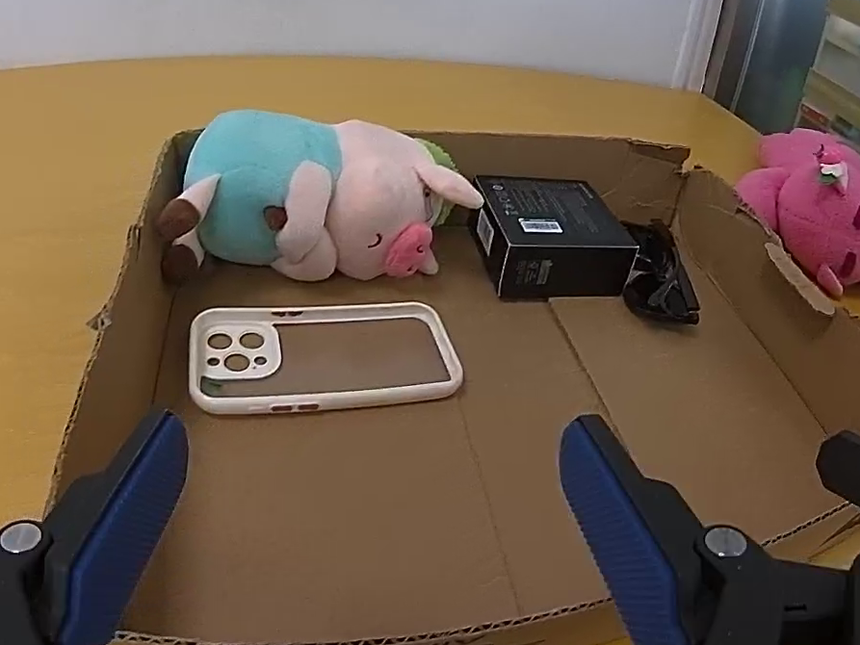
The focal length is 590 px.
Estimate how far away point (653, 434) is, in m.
0.308
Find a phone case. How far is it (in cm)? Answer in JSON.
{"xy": [258, 360], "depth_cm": 33.1}
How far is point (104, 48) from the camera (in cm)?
81.1
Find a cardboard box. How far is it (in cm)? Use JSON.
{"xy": [547, 238], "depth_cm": 38.7}
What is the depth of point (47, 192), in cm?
47.8
